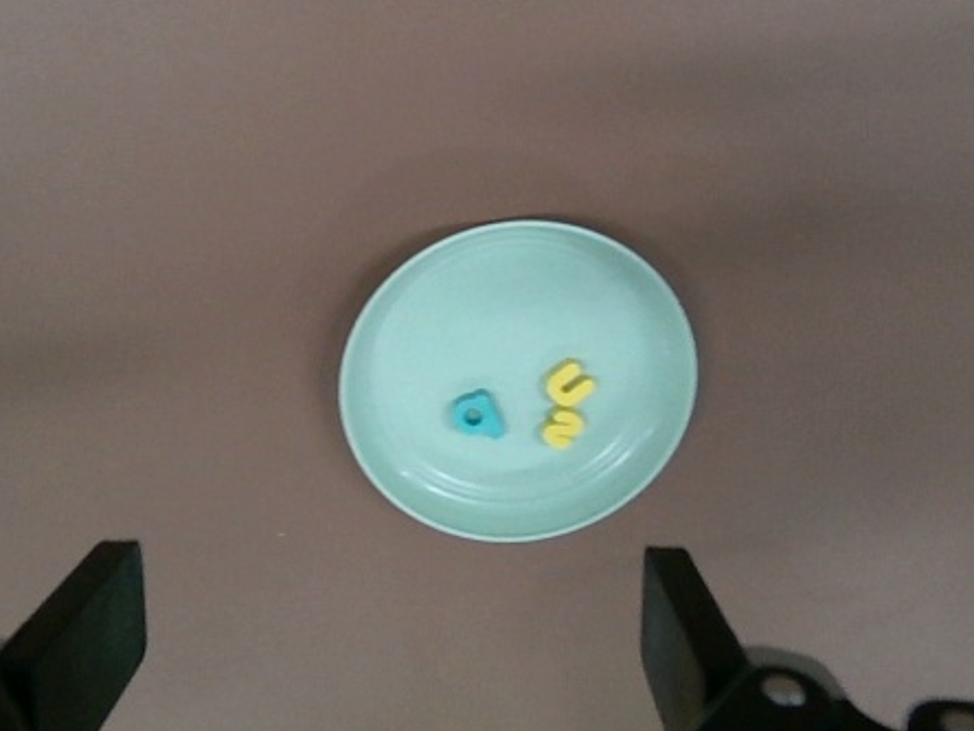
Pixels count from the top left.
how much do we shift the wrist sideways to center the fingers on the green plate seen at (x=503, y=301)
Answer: right by 0.039 m
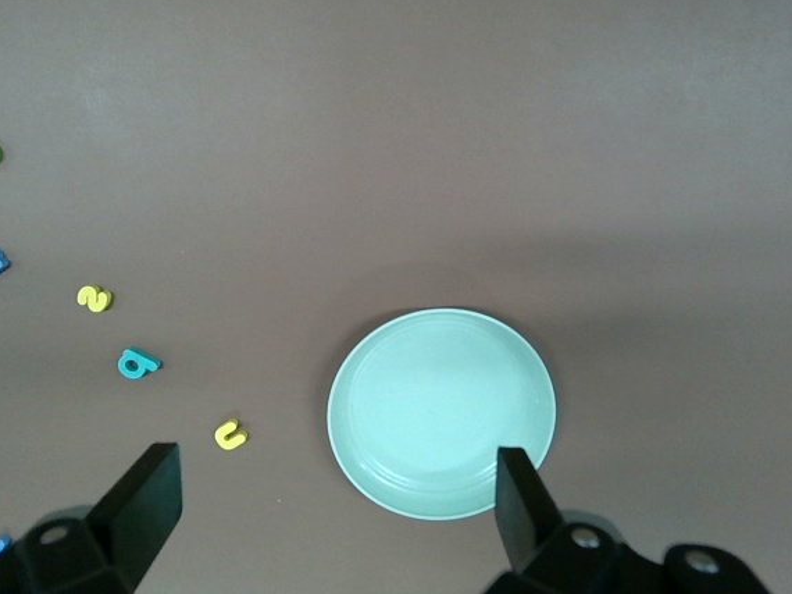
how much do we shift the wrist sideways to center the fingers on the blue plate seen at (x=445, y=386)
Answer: right by 0.073 m
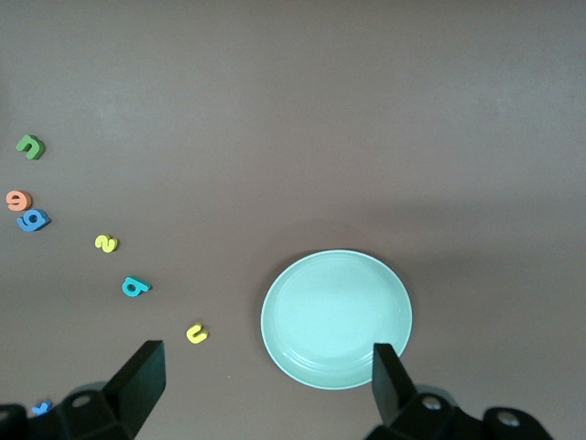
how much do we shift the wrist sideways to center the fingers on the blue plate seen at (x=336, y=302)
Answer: right by 0.069 m
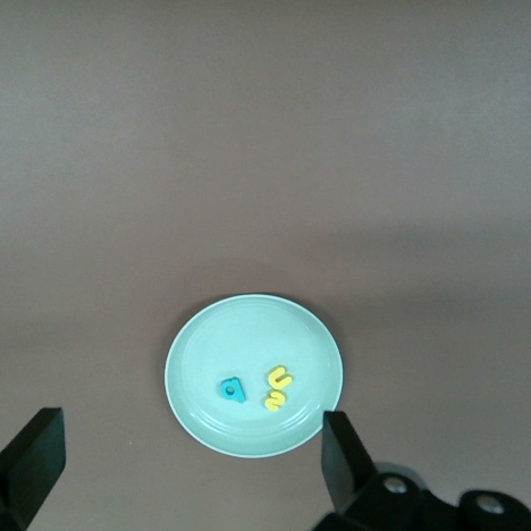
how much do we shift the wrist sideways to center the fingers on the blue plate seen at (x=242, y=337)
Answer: right by 0.032 m
